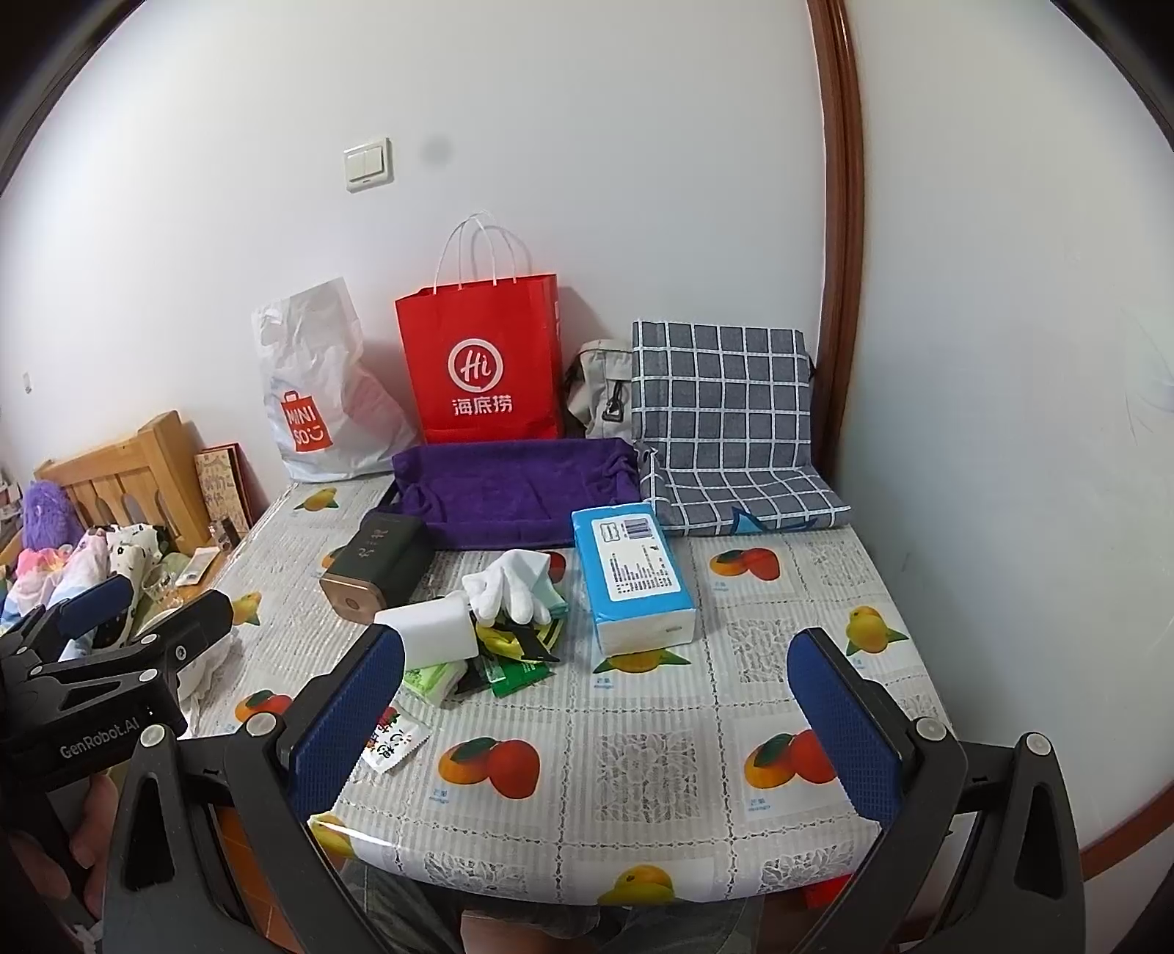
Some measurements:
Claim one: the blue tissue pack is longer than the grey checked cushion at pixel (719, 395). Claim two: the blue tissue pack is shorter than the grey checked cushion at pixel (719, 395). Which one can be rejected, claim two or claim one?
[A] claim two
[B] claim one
B
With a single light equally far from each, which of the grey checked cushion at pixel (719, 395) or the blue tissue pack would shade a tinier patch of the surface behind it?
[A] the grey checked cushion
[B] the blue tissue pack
B
